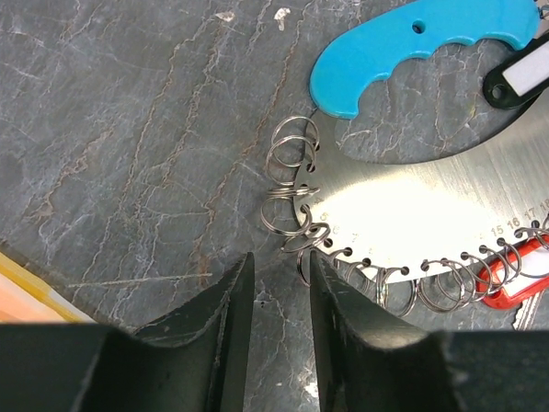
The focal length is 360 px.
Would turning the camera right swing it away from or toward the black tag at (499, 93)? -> Toward.
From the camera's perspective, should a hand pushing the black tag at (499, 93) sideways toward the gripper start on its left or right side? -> Right.
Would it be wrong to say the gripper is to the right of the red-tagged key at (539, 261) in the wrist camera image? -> Yes.
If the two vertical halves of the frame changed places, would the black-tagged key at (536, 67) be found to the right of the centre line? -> No.
